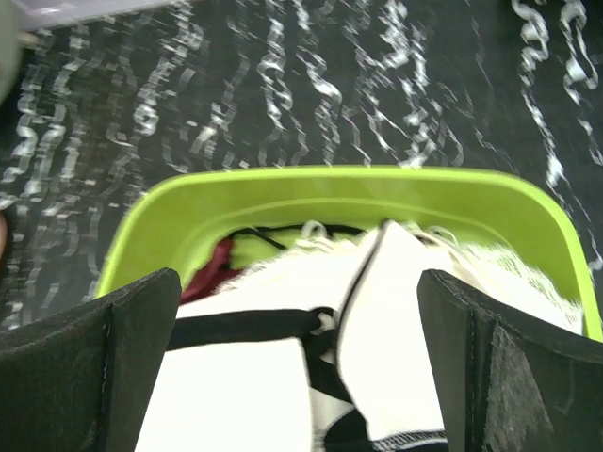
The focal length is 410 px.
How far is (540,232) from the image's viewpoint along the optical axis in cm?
28.0

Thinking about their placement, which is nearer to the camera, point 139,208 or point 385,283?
point 385,283

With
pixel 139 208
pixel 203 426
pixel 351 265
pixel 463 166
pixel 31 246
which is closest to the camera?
pixel 203 426

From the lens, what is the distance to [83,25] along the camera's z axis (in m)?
0.58

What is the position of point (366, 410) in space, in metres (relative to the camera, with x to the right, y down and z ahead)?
(0.033, 0.094, 0.205)

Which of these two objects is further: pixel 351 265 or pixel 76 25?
pixel 76 25

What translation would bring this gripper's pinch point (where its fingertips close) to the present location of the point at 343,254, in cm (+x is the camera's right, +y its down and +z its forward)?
(3.4, 0.3, 16.1)

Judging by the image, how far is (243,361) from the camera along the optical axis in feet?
0.77

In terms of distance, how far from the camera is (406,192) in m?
0.32

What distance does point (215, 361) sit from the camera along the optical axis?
0.781 ft

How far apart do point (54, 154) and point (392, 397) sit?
492 mm

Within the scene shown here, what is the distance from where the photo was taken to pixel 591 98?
1.197 ft

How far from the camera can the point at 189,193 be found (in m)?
0.36

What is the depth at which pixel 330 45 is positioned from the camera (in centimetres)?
46.0

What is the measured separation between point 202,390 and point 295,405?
5.5 cm

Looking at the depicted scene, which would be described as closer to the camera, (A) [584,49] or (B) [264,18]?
(A) [584,49]

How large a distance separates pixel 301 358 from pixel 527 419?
16.3 cm

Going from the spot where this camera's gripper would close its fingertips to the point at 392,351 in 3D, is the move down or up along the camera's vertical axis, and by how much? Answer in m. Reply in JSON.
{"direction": "down", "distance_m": 0.050}

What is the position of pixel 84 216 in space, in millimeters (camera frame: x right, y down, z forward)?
(-241, -11, 465)

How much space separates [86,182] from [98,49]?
200 millimetres

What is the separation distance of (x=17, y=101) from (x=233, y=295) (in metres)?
0.47

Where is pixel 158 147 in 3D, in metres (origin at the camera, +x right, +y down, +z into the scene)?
(-0.161, -0.089, 0.472)

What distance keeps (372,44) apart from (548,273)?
30.3 cm

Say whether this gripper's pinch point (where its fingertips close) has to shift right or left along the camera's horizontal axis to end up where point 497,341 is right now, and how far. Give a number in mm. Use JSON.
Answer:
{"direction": "right", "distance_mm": 43}

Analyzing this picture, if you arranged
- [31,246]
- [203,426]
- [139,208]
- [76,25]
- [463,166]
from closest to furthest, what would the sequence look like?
[203,426] < [139,208] < [463,166] < [31,246] < [76,25]

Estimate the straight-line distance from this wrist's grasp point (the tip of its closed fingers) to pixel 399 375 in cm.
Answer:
10.5

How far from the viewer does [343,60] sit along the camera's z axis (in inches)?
17.65
